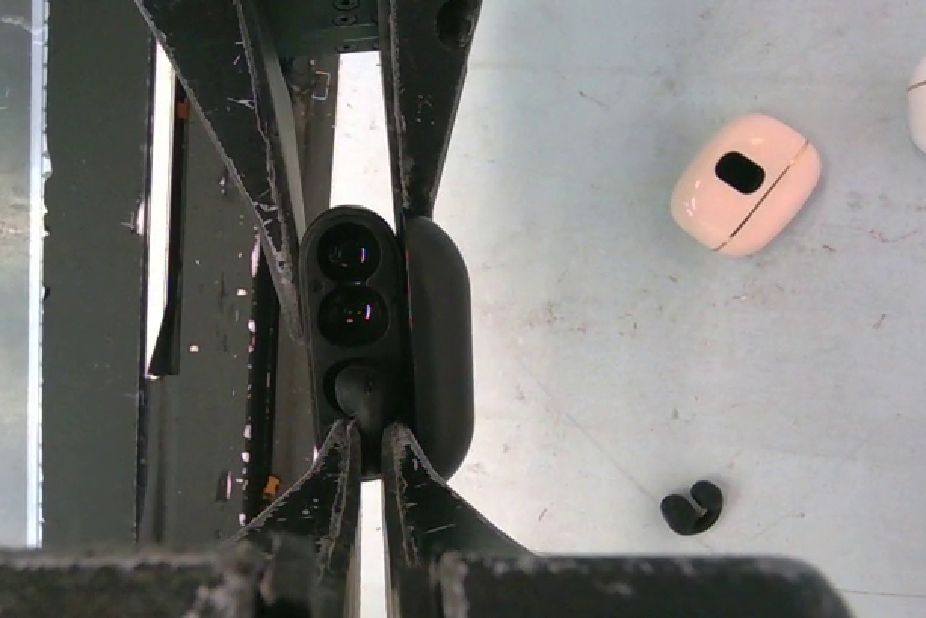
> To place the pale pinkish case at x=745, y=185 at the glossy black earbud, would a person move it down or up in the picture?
down
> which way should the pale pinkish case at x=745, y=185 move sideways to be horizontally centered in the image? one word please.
left
